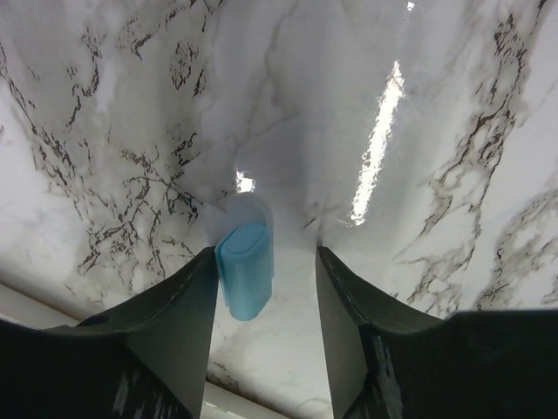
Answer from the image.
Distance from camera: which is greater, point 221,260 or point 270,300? Point 270,300 is more distant.
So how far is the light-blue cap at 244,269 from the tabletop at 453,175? That's roughly 3.4 in.
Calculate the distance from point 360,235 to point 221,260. Just about 2.3 in.
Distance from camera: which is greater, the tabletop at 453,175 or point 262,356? That would be point 262,356.
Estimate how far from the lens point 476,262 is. Roughly 6.2 in.
